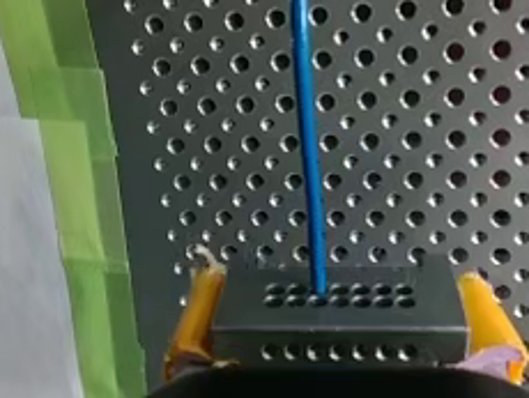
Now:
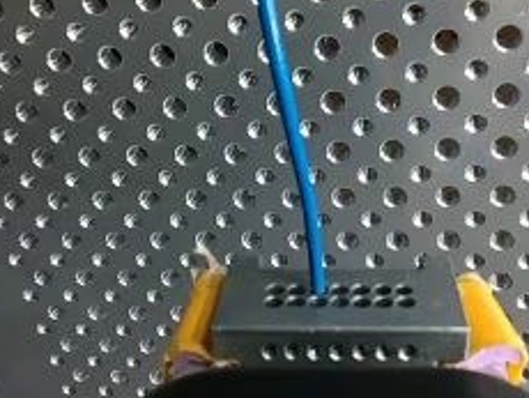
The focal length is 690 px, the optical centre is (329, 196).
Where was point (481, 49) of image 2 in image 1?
out of view
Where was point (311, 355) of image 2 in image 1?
moved
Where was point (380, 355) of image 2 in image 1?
moved
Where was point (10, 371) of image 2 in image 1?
out of view
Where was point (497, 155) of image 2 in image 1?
out of view
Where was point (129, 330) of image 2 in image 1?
out of view
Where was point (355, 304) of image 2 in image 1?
on the gripper
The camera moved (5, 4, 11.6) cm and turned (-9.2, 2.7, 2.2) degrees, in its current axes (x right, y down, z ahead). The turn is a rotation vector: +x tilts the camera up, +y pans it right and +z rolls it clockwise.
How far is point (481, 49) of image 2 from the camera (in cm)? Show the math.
In image 1: out of view, so can't triangulate
Estimated depth ≈ 23.1 cm
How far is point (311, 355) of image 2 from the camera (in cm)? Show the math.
In image 1: it moved, so can't triangulate
Estimated depth ≈ 10.6 cm
